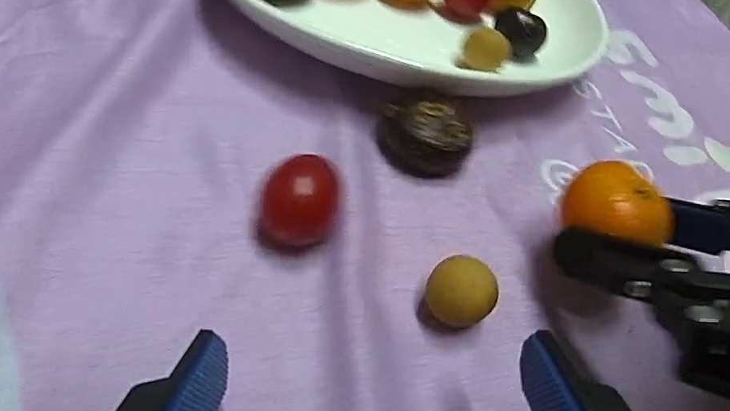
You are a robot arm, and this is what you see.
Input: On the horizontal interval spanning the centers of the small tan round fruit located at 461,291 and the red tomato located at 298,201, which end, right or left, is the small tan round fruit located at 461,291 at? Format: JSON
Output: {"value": "right"}
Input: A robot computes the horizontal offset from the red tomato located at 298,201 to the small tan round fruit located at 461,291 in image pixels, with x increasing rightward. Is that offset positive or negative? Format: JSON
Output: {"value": "positive"}
